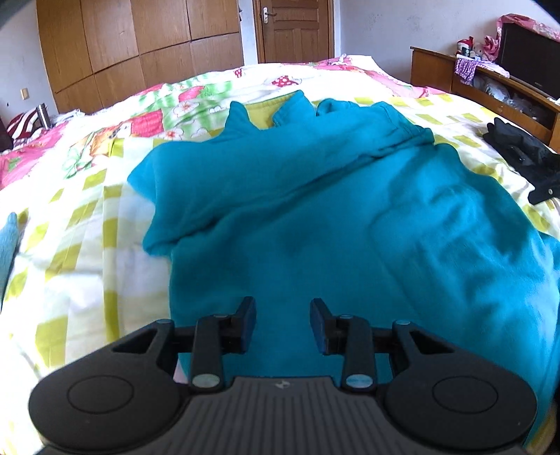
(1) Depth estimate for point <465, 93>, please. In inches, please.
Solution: 35.7 inches
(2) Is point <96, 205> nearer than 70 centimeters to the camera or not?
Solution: Yes
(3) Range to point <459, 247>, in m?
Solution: 0.224 meters
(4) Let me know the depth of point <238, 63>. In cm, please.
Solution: 177.4 centimeters
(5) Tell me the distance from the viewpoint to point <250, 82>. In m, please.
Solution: 0.689 meters
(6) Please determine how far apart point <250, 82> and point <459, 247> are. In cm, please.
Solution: 73.6 centimeters
